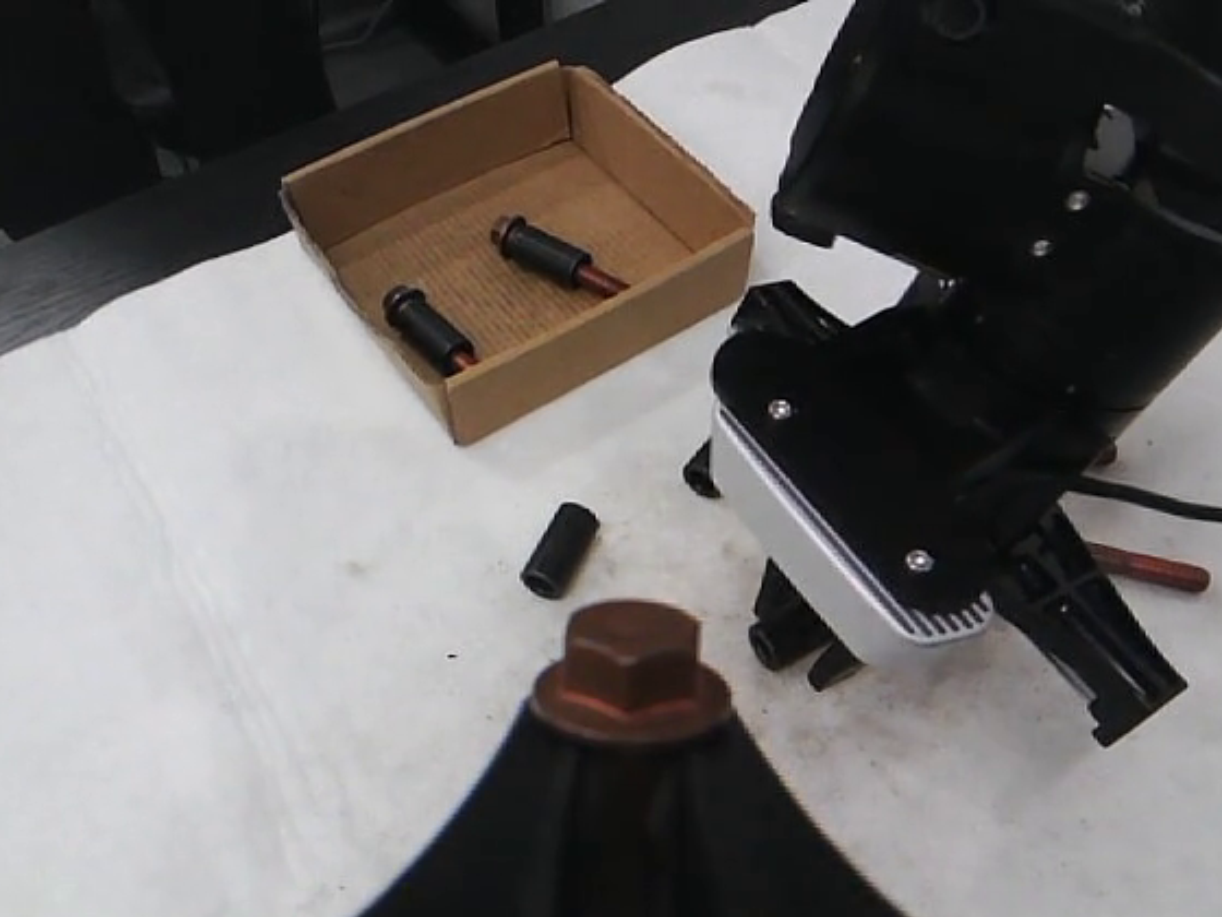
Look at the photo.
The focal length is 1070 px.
Judging by eye, the box is forty-three centimetres from the camera.
The breadth of the box is about sixteen centimetres.
Ranking the rusty bolt and the loose sleeve by depth, the farther comes out as the loose sleeve.
